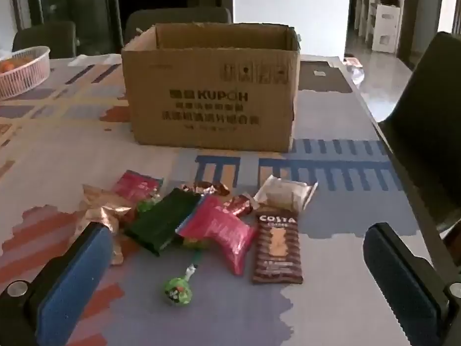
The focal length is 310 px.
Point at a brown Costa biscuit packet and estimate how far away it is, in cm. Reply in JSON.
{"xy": [276, 264], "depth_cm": 26.7}
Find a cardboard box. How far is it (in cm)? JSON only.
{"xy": [202, 84], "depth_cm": 38.4}
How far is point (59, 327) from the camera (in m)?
0.060
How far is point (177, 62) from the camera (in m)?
0.371
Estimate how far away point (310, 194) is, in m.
0.329
